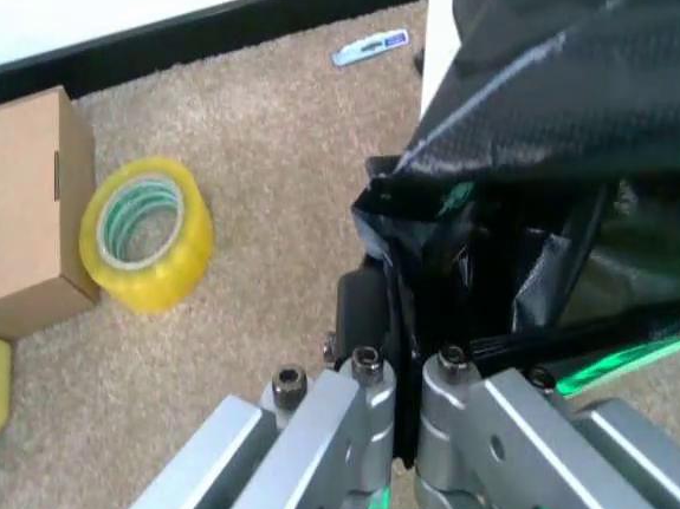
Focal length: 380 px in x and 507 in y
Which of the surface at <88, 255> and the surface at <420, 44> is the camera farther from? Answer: The surface at <420, 44>
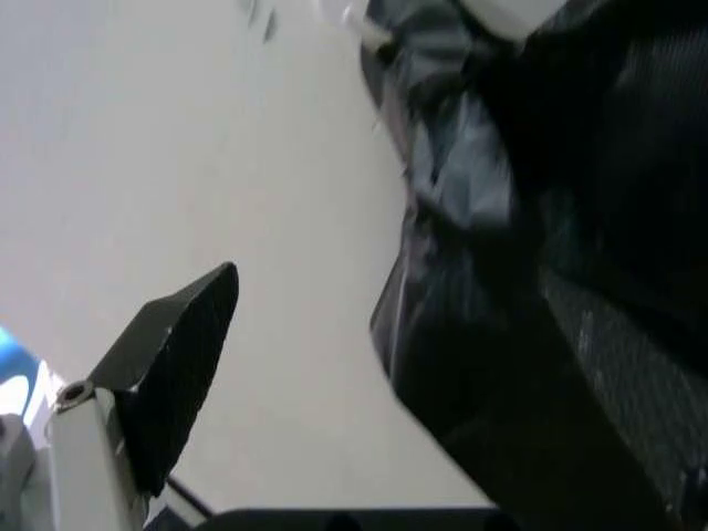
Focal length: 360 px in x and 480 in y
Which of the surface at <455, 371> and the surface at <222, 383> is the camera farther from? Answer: The surface at <222, 383>
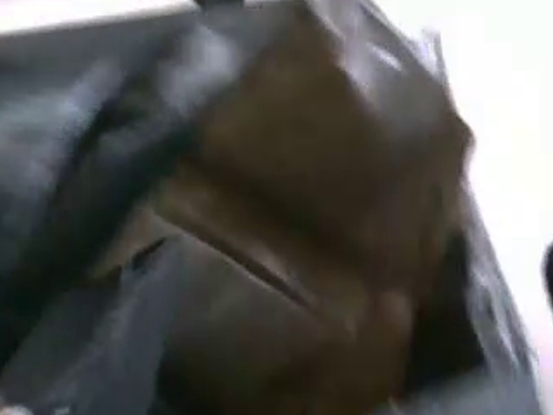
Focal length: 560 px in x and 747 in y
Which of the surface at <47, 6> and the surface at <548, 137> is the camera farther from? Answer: The surface at <548, 137>
